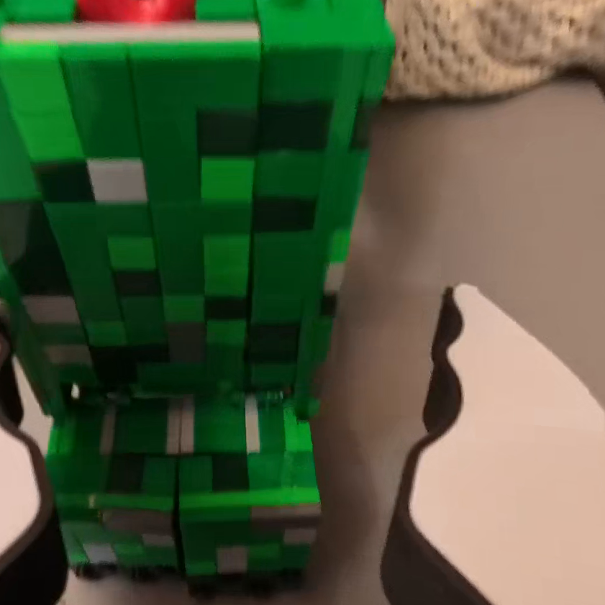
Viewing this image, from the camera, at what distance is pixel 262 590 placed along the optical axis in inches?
6.39

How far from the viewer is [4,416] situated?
8.6cm

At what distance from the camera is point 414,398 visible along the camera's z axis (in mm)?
211

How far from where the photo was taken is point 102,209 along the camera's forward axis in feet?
0.289

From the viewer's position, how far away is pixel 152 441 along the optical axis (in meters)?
0.131

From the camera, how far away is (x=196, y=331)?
0.115 meters

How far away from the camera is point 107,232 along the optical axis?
92mm

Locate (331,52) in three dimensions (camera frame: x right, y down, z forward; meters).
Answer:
(0.003, -0.031, 0.074)

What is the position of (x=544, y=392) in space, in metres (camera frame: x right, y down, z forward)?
(0.037, 0.014, 0.098)

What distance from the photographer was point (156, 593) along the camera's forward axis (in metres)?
0.160

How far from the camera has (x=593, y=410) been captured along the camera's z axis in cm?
9.5
